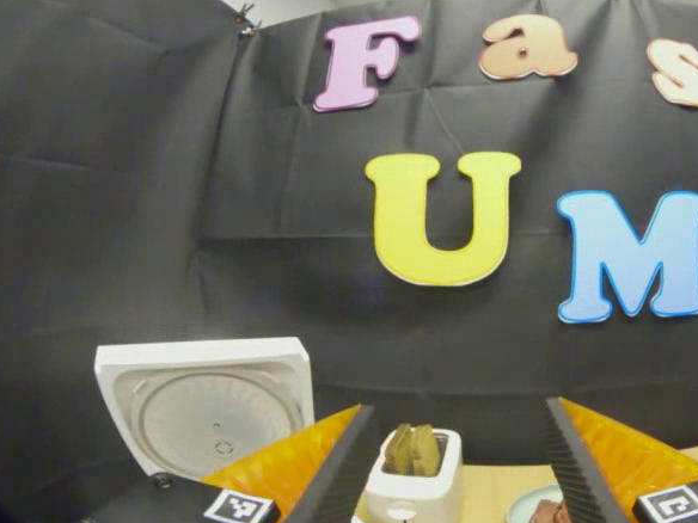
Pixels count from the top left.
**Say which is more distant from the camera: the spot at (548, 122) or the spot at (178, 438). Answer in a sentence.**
Of the spot at (548, 122) and the spot at (178, 438), the one farther from the camera is the spot at (548, 122).

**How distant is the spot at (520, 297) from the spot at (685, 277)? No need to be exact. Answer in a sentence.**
As the crow flies, the spot at (685, 277) to the spot at (520, 297) is 39 cm.

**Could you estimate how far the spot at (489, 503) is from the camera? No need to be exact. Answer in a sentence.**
The spot at (489, 503) appears at a camera distance of 57 cm.

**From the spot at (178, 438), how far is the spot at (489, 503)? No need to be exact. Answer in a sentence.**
The spot at (489, 503) lies at a distance from the spot at (178, 438) of about 58 cm.

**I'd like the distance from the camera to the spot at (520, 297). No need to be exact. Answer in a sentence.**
The z-distance from the camera to the spot at (520, 297) is 76 cm.

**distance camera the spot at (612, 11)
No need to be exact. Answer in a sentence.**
From where the picture was taken, the spot at (612, 11) is about 65 cm away.

